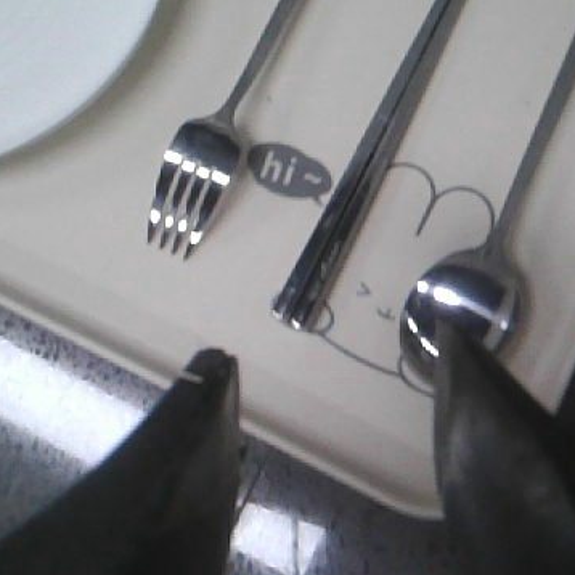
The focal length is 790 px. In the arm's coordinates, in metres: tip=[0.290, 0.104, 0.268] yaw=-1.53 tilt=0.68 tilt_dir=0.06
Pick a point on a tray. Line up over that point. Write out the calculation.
Tray: at (39, 227)
Spot straight below the gripper: (353, 428)
Gap right in the picture ≈ -0.108 m
Gap up in the picture ≈ 0.069 m
Picture right, in the arm's axes = (cos(yaw), sin(yaw)) = (cos(-1.53), sin(-1.53)) = (0.041, -0.999)
Picture up, in the arm's axes = (-sin(yaw), cos(yaw)) = (0.999, 0.041)
Move = gap right * picture right + gap up * picture up = -0.108 * (0.041, -0.999) + 0.069 * (0.999, 0.041) = (0.065, 0.111) m
Target = tip + move = (0.290, 0.104) + (0.065, 0.111) = (0.355, 0.215) m
Length of the move = sqrt(0.065^2 + 0.111^2) = 0.129 m
Lined up already (within 0.02 m)? 0.129 >= 0.02, so no
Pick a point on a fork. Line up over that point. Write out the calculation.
Fork: at (204, 154)
Spot straight below the gripper: (353, 428)
Gap right in the picture ≈ -0.047 m
Gap up in the picture ≈ 0.089 m
Picture right, in the arm's axes = (cos(yaw), sin(yaw)) = (cos(-1.53), sin(-1.53)) = (0.041, -0.999)
Picture up, in the arm's axes = (-sin(yaw), cos(yaw)) = (0.999, 0.041)
Move = gap right * picture right + gap up * picture up = -0.047 * (0.041, -0.999) + 0.089 * (0.999, 0.041) = (0.087, 0.051) m
Target = tip + move = (0.290, 0.104) + (0.087, 0.051) = (0.377, 0.155) m
Length of the move = sqrt(0.087^2 + 0.051^2) = 0.101 m
Lined up already (within 0.02 m)? 0.101 >= 0.02, so no
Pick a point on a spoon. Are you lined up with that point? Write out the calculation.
Spoon: at (471, 293)
Spot straight below the gripper: (353, 428)
Gap right in the picture ≈ 0.040 m
Gap up in the picture ≈ 0.040 m
Picture right, in the arm's axes = (cos(yaw), sin(yaw)) = (cos(-1.53), sin(-1.53)) = (0.041, -0.999)
Picture up, in the arm's axes = (-sin(yaw), cos(yaw)) = (0.999, 0.041)
Move = gap right * picture right + gap up * picture up = 0.040 * (0.041, -0.999) + 0.040 * (0.999, 0.041) = (0.042, -0.038) m
Target = tip + move = (0.290, 0.104) + (0.042, -0.038) = (0.332, 0.066) m
Length of the move = sqrt(0.042^2 + (-0.038)^2) = 0.057 m
Lined up (within 0.02 m)? 0.057 >= 0.02, so no
